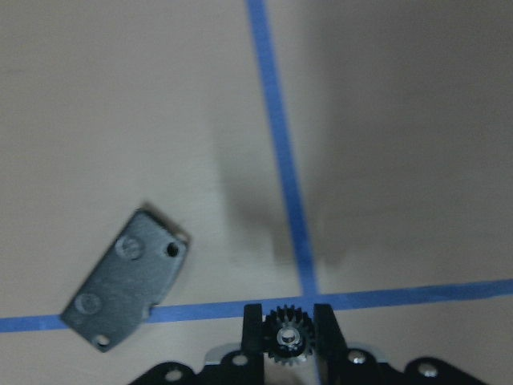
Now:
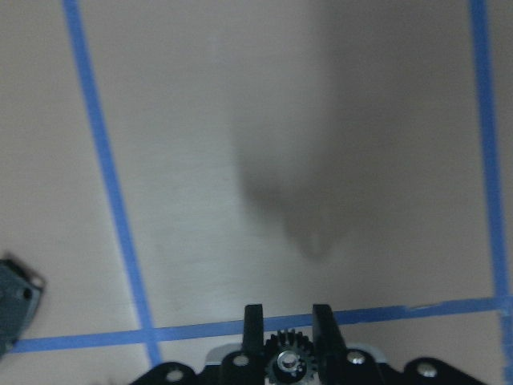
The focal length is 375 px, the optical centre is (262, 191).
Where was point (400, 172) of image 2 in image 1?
out of view
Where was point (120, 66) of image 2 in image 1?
out of view
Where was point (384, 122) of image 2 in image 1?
out of view
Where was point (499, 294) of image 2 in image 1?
out of view
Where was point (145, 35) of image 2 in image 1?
out of view
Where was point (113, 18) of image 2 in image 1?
out of view
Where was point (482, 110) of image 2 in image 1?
out of view
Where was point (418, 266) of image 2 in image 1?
out of view
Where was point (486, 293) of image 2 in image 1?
out of view
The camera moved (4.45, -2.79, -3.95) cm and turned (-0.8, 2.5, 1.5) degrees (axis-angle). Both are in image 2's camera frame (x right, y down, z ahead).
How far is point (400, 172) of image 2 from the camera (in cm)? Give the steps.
Match in image 1: out of view, so can't triangulate
Depth by eye: about 23.4 cm
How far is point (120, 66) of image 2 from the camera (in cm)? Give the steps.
Match in image 1: out of view, so can't triangulate
Depth by eye: about 23.0 cm
